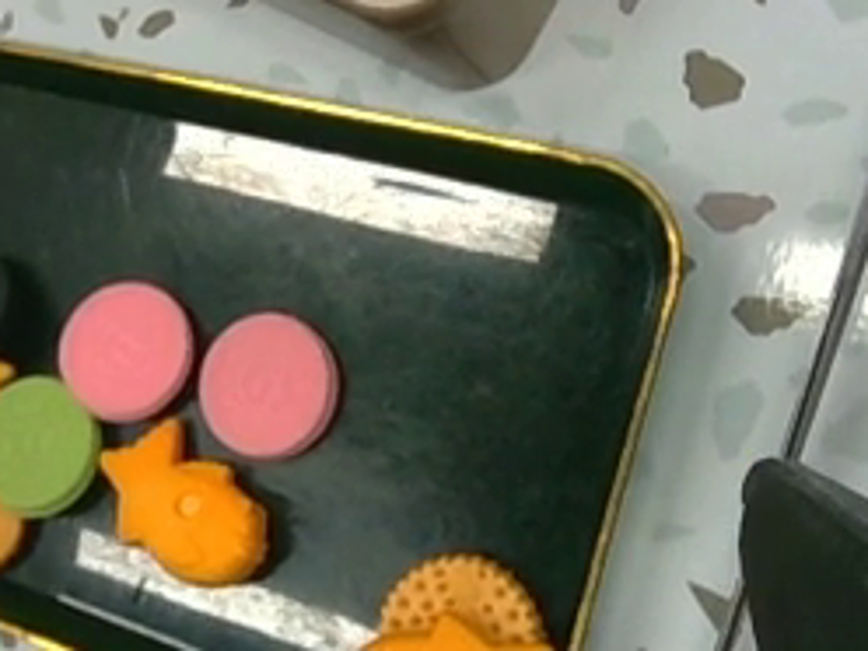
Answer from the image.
width of the orange fish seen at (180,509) more than 20 millimetres?
A. No
B. Yes
B.
From the camera's view, does the green round sit to the right or to the left of the orange fish?
A. right
B. left
B.
Toward the pink cookie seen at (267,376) in the image: is the orange fish moved up or down?
A. down
B. up
B.
which direction does the pink cookie need to be dragged to reach the green round, right or left?
A. right
B. left
B.
